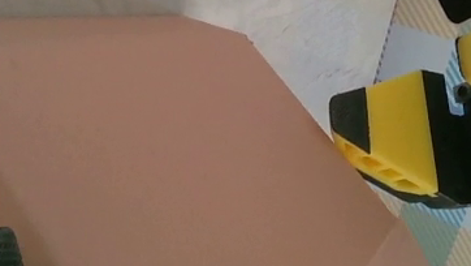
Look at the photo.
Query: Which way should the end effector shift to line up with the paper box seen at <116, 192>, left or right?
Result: That's left.
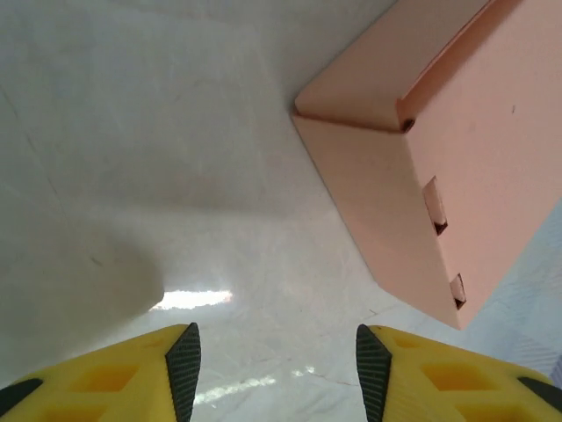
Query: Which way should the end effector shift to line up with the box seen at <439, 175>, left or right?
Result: That's right.
